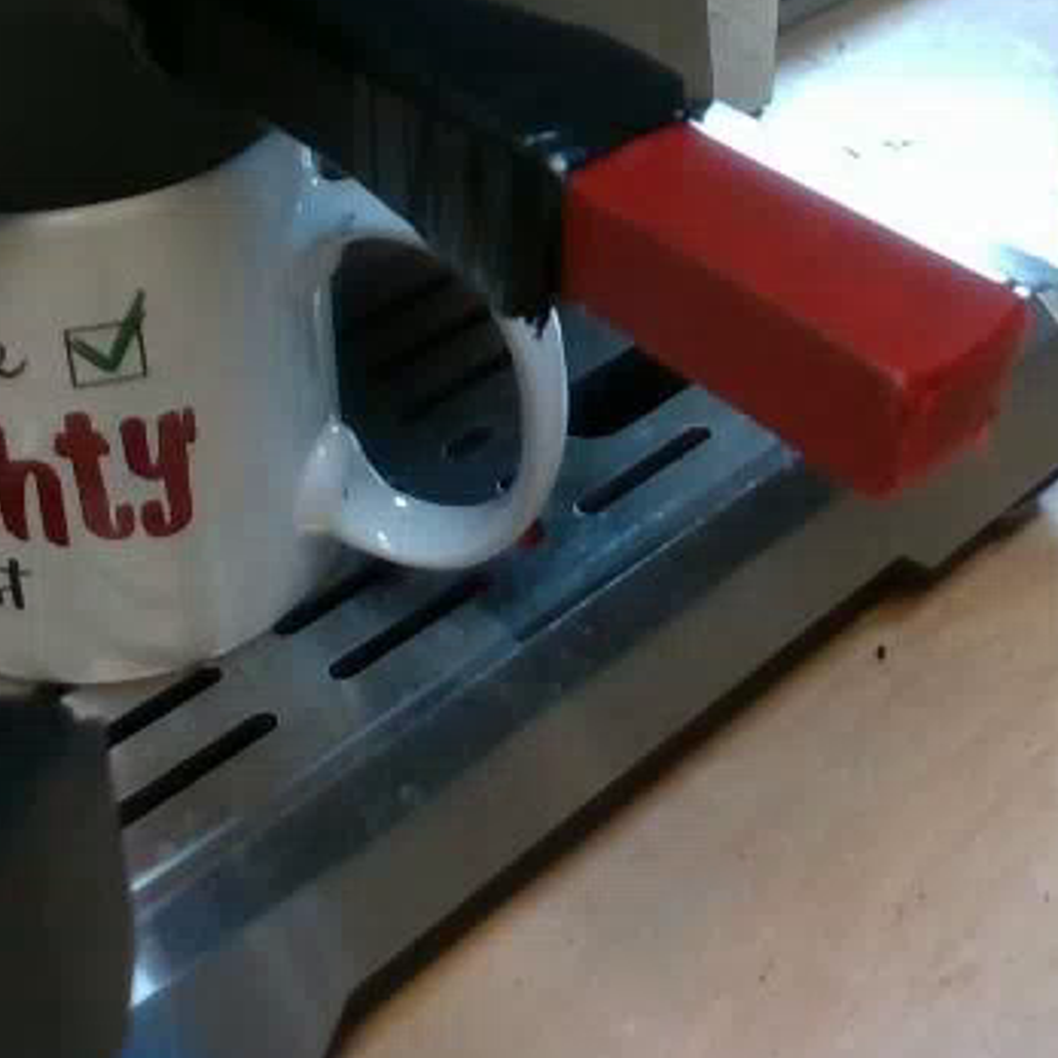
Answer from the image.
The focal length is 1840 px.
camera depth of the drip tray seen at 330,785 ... 0.304 metres
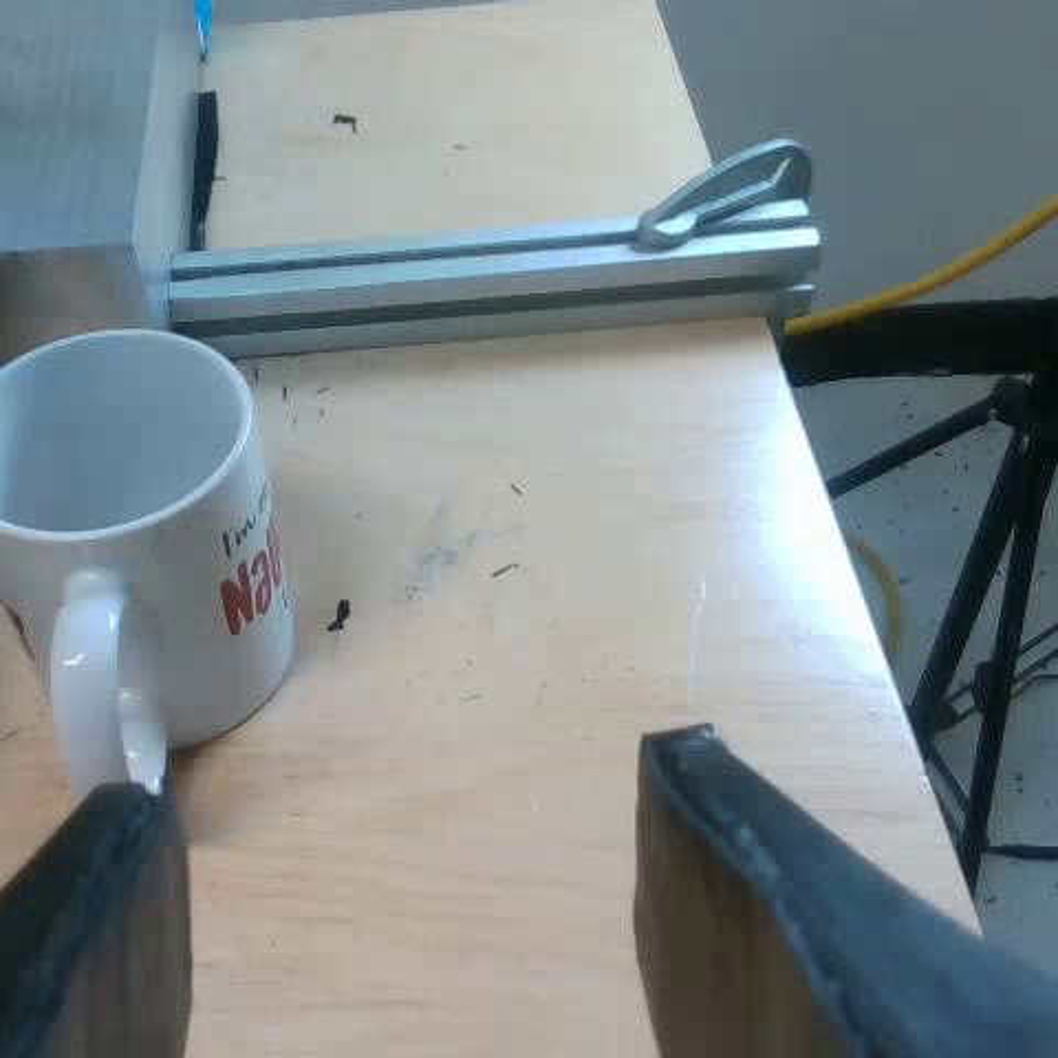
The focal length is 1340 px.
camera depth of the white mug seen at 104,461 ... 0.409 metres
